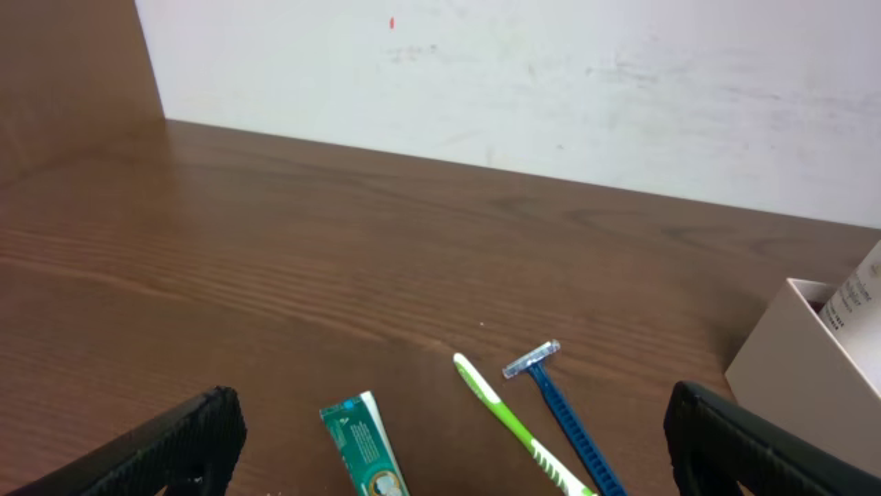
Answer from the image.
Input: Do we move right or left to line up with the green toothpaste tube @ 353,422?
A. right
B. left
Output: B.
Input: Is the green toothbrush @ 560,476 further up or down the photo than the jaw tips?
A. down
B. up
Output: A.
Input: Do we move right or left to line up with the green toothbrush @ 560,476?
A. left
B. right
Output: B.
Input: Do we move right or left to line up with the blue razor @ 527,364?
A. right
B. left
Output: A.
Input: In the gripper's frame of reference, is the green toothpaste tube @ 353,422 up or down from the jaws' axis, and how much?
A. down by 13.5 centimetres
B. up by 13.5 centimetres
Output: A.
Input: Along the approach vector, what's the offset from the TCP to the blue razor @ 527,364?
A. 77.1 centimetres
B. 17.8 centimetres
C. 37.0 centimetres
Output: B.
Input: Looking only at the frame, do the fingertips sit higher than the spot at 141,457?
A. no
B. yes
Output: B.
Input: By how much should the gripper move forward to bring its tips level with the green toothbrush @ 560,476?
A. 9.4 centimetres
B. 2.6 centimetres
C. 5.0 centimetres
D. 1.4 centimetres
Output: A.
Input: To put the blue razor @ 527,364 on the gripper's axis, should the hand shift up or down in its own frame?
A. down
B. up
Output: A.
